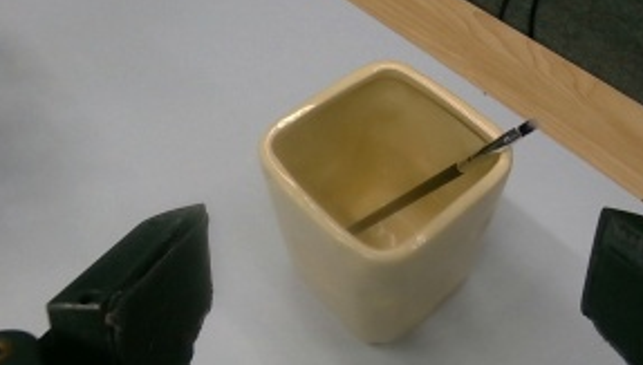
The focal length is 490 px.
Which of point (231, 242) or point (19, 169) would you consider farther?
point (19, 169)

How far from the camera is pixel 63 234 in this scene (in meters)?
0.316

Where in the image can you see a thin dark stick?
(435,182)

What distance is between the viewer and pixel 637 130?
35.4cm

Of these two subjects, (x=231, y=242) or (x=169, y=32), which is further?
(x=169, y=32)

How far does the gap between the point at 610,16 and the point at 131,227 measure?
58.82 inches

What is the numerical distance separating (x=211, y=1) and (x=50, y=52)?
0.139 meters

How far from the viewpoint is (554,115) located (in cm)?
36.8

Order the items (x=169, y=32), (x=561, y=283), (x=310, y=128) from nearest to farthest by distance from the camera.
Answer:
(x=310, y=128) → (x=561, y=283) → (x=169, y=32)

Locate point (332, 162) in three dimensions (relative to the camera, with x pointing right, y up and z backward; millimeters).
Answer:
(6, 10, -253)

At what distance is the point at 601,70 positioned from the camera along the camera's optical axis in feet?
4.104

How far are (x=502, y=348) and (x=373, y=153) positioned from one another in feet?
0.415

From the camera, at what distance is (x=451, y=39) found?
0.425m

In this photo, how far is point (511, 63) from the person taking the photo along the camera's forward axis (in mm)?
403

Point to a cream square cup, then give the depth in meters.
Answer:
(388,227), 0.292 meters

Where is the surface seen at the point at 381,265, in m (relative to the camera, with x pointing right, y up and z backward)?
(0.021, -0.029, -0.169)

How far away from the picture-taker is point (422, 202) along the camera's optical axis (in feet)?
0.891

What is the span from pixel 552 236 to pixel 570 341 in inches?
2.55

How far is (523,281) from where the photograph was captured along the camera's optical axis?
10.73 inches
